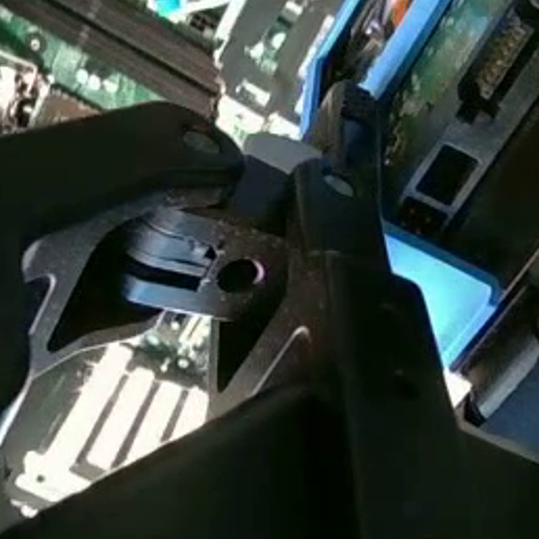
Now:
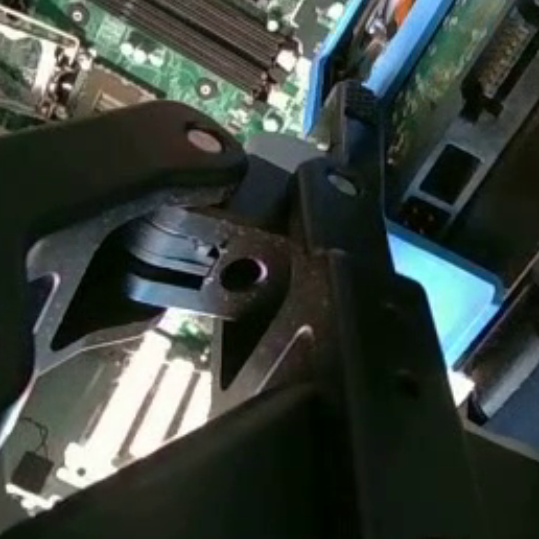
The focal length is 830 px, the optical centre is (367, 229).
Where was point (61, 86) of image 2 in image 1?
[21, 110]
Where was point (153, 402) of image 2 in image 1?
[112, 412]
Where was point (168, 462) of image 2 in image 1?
on the gripper
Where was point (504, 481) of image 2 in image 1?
on the gripper
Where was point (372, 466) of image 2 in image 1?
on the gripper
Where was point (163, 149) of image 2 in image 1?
on the gripper
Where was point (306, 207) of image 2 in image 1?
on the gripper
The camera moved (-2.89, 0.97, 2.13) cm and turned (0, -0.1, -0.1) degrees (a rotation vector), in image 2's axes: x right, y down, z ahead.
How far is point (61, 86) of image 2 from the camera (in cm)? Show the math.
In image 1: (21, 110)
Lens distortion: small
Without the rotation = (21, 110) rotated by (0, 0.1, 0.1) degrees = (23, 109)
Disparity in x = 23 - 61 = -38 px
Pixels from centre = 23 - 367 = -344 px
Depth = (focal length × move right - pixels from centre × move ahead) / disparity = (830 × (-2.89) - (-344) × 2.13) / (-38) = (-2398.7 - (-732.72)) / (-38) = -1665.98 / (-38) = 43.8 cm
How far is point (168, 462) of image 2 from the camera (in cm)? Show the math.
In image 1: it moves with the camera, so can't triangulate
Depth by eye ≈ 7.1 cm
